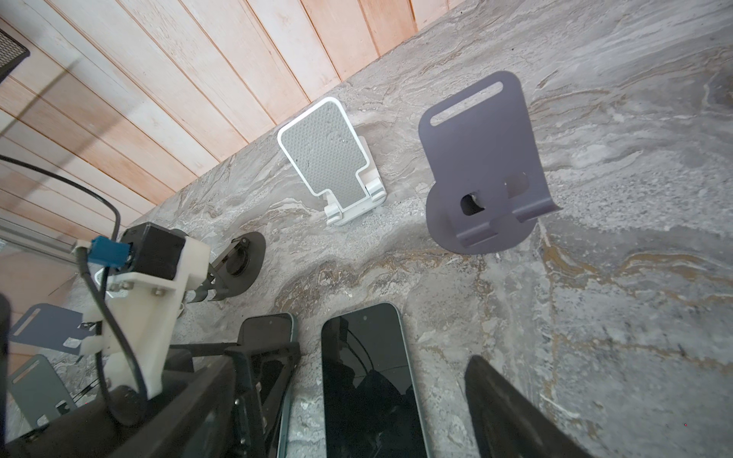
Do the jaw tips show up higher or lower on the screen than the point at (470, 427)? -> higher
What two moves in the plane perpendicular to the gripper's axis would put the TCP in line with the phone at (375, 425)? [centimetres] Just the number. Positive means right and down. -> +2.0, +10.3
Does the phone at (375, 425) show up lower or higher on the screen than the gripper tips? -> lower
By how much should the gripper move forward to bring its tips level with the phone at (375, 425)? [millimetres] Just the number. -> 35
